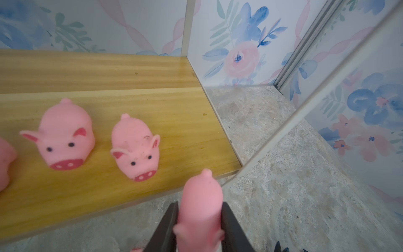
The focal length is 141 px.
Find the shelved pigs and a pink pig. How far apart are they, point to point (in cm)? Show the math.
Shelved pigs: at (134, 148), depth ≈ 10.0 cm
Pink pig: at (201, 191), depth ≈ 8.4 cm
Difference in the image plane ≈ 5.2 cm
Depth difference = 10.0 − 8.4 = 1.6 cm
Total distance = √(difference in the image plane² + depth difference²) = √(5.2² + 1.6²) = 5.4 cm
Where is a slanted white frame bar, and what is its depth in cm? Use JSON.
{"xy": [305, 110], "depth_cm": 7.6}
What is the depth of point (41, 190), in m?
0.096
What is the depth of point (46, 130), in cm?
9.5
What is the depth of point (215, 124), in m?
0.163
